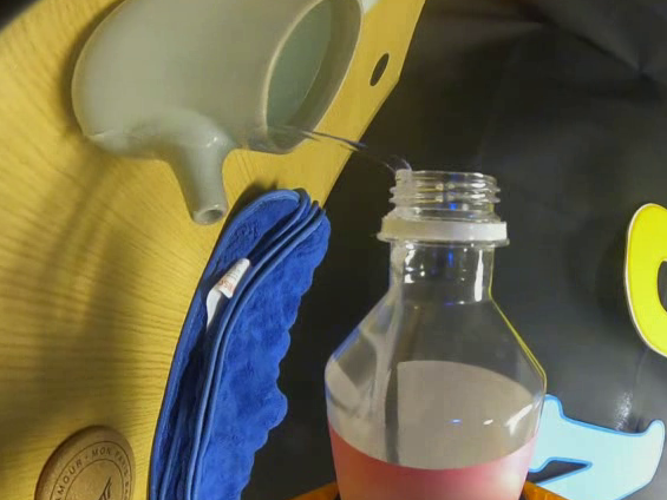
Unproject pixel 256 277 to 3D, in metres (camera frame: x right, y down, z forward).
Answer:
(-0.051, 0.019, 0.248)

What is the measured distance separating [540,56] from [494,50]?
3.41 inches

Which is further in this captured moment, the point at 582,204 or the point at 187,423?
the point at 582,204

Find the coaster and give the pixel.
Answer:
(86,494)

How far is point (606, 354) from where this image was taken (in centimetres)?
39.1

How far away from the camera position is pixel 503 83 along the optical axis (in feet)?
1.662

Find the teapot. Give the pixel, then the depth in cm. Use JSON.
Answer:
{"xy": [213, 68], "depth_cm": 7.1}

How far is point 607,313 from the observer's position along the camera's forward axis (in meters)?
0.413

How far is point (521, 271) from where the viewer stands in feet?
1.438

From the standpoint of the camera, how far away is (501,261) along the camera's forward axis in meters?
0.444

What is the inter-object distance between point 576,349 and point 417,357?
0.445 m

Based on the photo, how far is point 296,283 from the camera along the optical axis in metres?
0.320

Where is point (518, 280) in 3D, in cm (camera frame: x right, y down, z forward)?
(23.2, 3.7, 43.5)

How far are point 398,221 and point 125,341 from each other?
143mm

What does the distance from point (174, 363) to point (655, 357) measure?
0.606 m

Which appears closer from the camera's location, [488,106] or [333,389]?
[333,389]

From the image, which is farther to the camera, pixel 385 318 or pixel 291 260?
pixel 291 260

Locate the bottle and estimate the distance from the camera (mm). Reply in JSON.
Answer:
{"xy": [438, 386], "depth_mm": 72}

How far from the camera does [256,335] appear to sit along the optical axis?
0.272 metres

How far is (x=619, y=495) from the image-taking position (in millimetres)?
308
